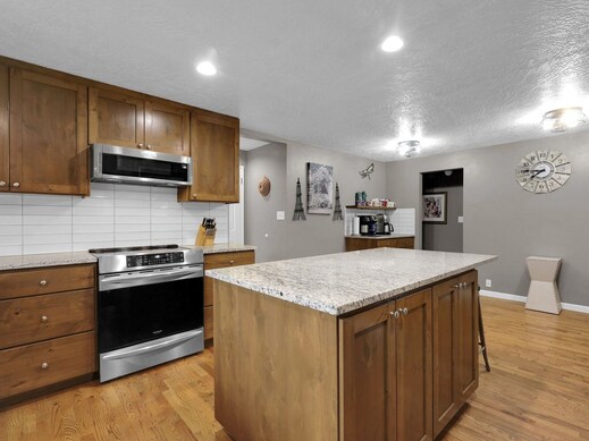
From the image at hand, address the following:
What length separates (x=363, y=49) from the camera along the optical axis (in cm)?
198

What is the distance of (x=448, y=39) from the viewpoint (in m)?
1.82

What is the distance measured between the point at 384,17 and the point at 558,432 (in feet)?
8.22

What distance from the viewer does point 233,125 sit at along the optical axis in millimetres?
3372

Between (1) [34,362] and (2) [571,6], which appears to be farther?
(1) [34,362]

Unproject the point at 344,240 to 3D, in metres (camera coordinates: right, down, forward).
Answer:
(0.85, 0.34, 5.20)

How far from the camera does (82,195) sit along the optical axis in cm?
256

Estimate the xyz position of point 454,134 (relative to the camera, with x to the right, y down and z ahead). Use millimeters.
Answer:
(2072, -1115, 3886)

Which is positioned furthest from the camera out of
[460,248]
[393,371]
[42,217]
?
[460,248]

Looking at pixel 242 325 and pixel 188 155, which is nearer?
pixel 242 325

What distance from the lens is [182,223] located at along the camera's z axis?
3325mm

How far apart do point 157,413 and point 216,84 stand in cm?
239

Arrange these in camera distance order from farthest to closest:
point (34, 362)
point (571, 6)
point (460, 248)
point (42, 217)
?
point (460, 248), point (42, 217), point (34, 362), point (571, 6)

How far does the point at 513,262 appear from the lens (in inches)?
168

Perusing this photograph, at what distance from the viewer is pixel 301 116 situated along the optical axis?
11.0 ft

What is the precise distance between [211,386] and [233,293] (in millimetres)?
1125

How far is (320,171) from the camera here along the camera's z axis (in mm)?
4775

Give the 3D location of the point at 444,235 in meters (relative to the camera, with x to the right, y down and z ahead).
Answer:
(3.00, 0.29, 6.05)

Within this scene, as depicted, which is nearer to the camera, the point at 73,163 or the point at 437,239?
the point at 73,163

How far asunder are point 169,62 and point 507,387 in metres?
3.32

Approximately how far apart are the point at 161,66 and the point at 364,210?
414 cm

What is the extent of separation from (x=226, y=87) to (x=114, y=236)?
1669mm

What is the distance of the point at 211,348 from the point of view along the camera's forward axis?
9.67 ft
